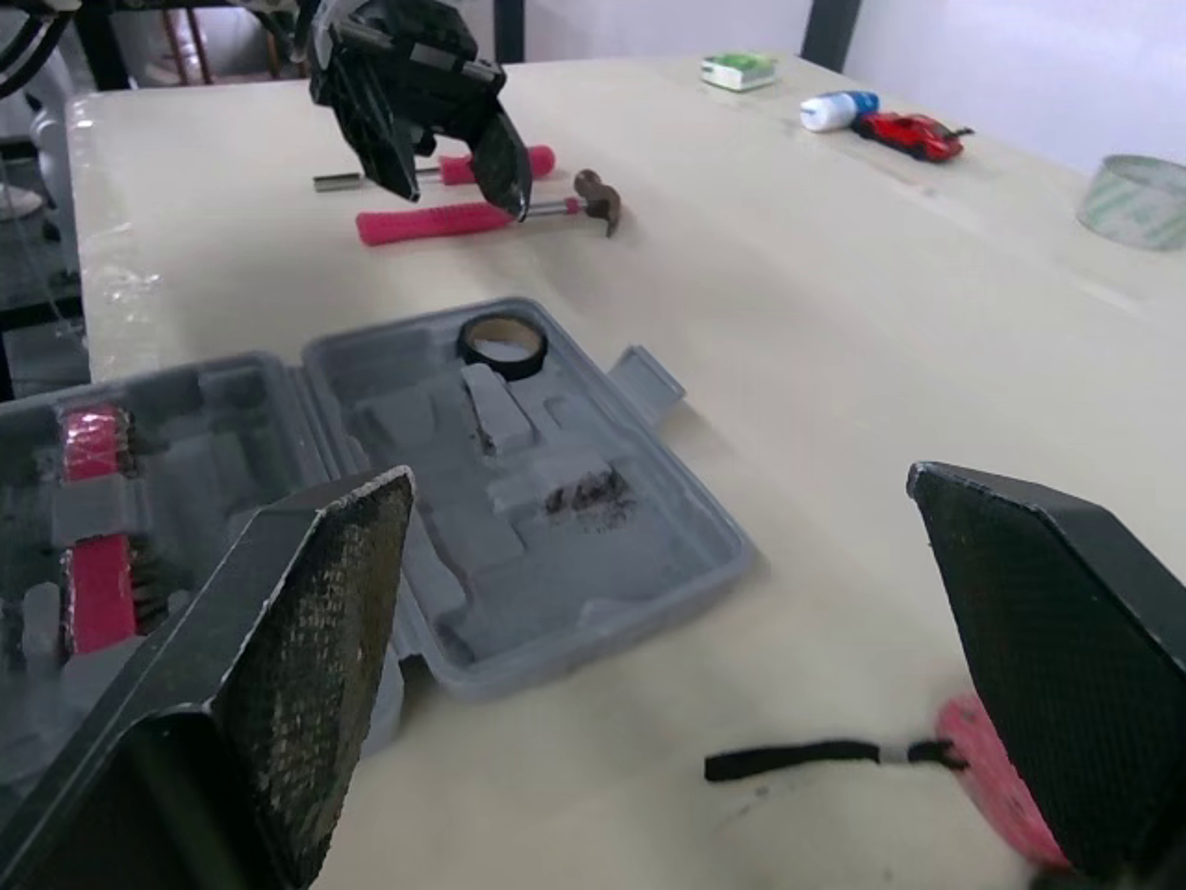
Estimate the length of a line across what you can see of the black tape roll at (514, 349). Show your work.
True span ≈ 4.4 cm
Opposite edges: (463, 328), (544, 361)
Span in the image = √((544 - 463)² + (361 - 328)²) = 87 px
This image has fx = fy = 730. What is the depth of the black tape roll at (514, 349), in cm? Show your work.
Distance from the camera = focal length · true span / span in the image = 730 · 4.4 / 87 = 36.9 cm
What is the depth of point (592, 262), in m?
0.452
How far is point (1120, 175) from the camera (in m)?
0.531
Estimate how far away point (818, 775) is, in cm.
22.0
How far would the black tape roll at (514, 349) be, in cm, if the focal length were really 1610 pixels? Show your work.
Distance from the camera = focal length · true span / span in the image = 1610 · 4.4 / 87 = 81.4 cm
